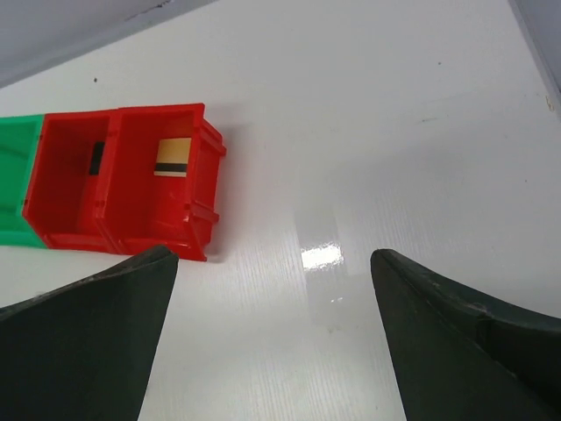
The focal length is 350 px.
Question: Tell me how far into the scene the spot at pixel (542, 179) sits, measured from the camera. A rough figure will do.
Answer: 37 cm

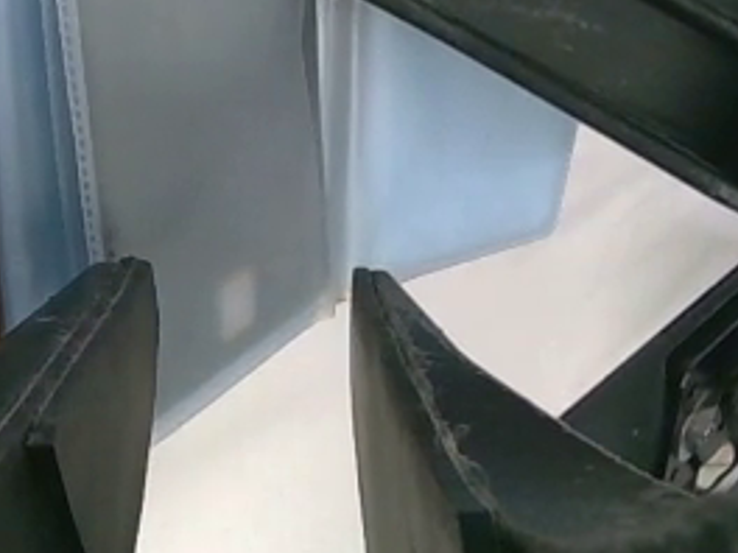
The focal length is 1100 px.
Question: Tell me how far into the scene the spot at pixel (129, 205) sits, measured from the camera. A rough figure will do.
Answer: 16 cm

